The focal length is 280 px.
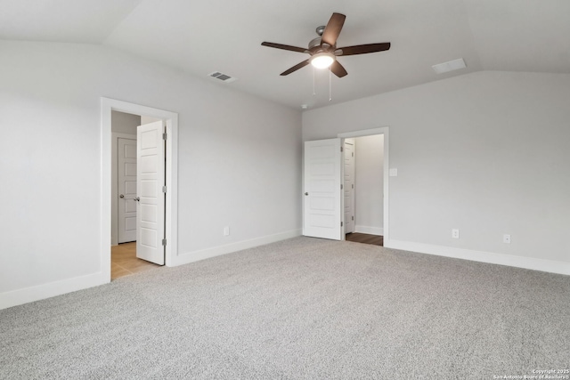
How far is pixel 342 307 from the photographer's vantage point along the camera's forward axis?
256 centimetres

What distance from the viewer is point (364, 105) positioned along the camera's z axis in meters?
5.20

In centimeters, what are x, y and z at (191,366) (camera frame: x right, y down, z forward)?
(-58, 110, 174)

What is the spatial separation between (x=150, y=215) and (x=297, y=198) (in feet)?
9.71

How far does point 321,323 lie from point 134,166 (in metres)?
5.02

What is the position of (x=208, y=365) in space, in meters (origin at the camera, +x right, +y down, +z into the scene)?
(-0.48, 1.10, 1.75)

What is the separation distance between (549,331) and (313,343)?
185 centimetres

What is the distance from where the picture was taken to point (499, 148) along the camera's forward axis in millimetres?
3928

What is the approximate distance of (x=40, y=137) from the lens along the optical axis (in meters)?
2.74

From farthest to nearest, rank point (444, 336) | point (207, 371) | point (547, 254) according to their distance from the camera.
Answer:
point (547, 254) → point (444, 336) → point (207, 371)

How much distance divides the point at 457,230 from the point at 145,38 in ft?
16.1

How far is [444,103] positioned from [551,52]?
1.40 metres

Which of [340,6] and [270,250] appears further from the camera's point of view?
[270,250]

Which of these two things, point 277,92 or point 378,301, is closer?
point 378,301

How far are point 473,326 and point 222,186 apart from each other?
3.57 metres

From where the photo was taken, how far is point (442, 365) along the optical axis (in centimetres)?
174

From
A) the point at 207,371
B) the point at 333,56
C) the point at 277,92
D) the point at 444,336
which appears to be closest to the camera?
the point at 207,371

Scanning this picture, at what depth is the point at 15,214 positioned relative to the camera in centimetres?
262

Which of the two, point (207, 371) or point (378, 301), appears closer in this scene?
point (207, 371)

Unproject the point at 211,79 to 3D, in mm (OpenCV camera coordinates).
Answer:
(-1109, -1667, 4195)

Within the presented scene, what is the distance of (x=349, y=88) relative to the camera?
15.1 ft

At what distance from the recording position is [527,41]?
2840mm

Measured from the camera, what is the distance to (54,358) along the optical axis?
1825 mm
